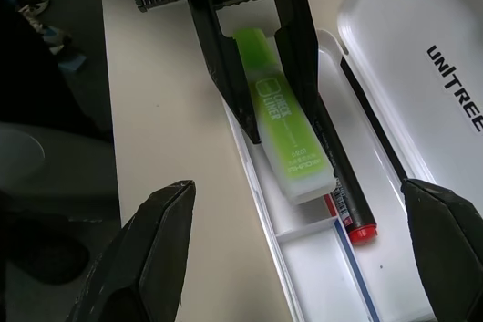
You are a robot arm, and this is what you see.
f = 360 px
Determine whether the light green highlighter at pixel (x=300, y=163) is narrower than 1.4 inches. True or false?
true
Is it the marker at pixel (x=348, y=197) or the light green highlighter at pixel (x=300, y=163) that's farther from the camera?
the marker
